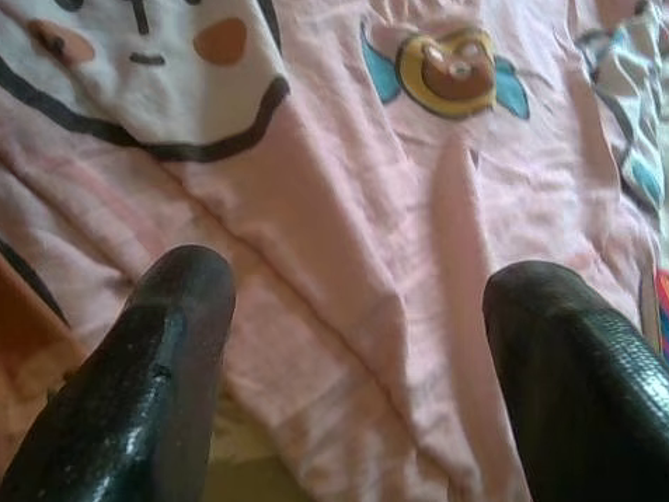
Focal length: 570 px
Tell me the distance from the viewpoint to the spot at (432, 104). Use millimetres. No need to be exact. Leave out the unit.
357
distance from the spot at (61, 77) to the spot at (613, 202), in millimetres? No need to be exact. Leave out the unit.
324
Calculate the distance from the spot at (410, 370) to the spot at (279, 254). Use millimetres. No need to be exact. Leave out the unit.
83
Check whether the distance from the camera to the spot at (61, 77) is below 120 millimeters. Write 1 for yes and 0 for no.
0
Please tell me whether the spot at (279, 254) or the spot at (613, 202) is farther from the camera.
spot at (613, 202)
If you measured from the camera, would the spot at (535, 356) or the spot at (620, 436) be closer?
spot at (620, 436)
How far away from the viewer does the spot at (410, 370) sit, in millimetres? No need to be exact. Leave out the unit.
266
